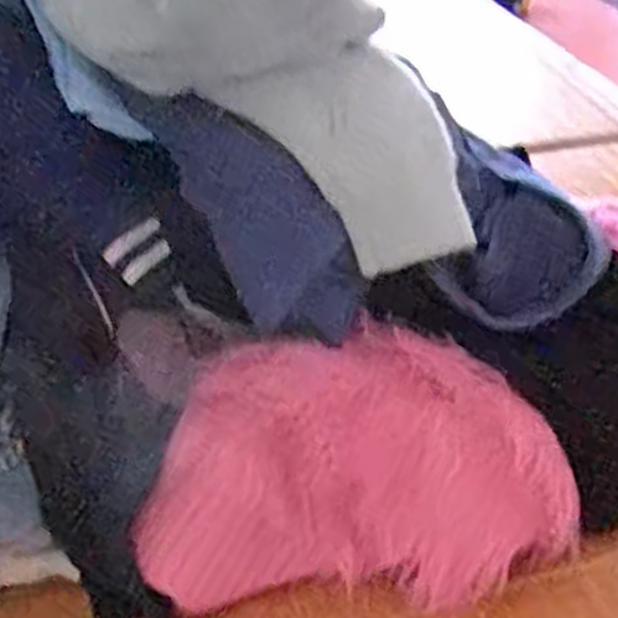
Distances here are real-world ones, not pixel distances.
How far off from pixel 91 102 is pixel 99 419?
214mm

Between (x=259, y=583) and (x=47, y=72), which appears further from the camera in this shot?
(x=47, y=72)

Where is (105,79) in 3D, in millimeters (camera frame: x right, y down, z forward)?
(-137, -155, 633)

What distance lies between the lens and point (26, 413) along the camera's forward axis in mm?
606

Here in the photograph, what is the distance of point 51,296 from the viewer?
61.9 cm

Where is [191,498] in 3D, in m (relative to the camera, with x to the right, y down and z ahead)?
(-0.071, 0.115, 0.576)

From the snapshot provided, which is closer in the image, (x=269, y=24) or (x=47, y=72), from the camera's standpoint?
(x=269, y=24)

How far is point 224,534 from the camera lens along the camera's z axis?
57.1cm

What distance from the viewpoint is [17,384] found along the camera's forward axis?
60.2cm

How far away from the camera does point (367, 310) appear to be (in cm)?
63.0

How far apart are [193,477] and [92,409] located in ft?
0.303

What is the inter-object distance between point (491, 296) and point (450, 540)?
0.532ft

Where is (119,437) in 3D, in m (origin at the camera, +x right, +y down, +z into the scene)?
(-0.126, 0.086, 0.631)

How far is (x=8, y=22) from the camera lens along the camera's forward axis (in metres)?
0.637

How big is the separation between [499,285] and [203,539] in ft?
0.821

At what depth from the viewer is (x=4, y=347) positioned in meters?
0.598

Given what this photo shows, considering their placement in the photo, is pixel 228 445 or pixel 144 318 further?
pixel 144 318

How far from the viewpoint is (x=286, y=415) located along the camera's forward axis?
588mm

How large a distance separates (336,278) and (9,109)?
249mm

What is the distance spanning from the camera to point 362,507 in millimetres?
575

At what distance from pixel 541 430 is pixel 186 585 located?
0.775ft
